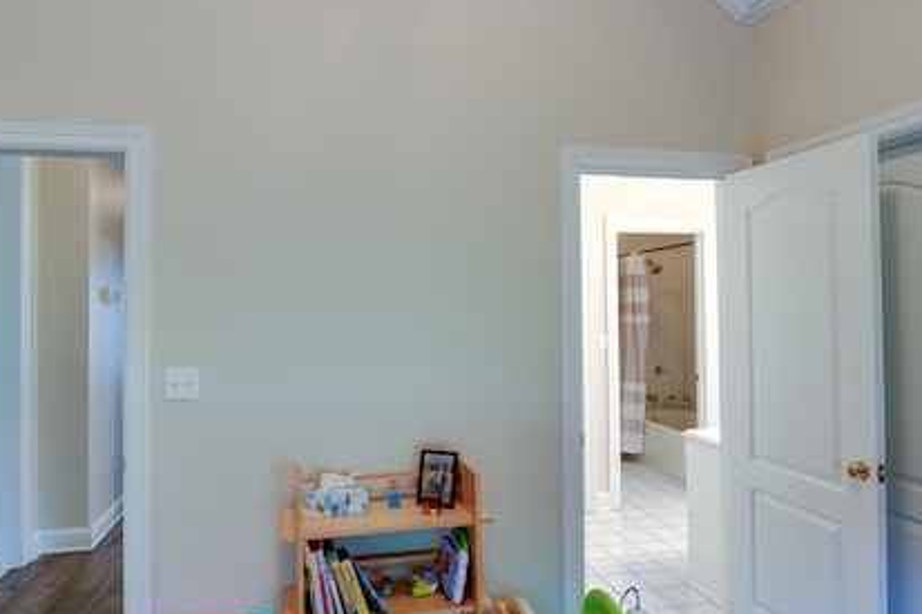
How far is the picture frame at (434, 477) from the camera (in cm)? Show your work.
Opposite edges: (437, 448), (437, 507)
True size ≈ 20.5 cm
Size in pixels = 507 - 448 = 59 px
Focal length ≈ 610 px
Depth = focal length · true size / size in pixels = 610 · 20.5 / 59 = 211.9 cm
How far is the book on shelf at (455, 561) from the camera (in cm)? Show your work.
Opposite edges: (456, 527), (451, 602)
True size ≈ 25.3 cm
Size in pixels = √((456 - 451)² + (602 - 527)²) = 75 px
Depth = focal length · true size / size in pixels = 610 · 25.3 / 75 = 205.8 cm
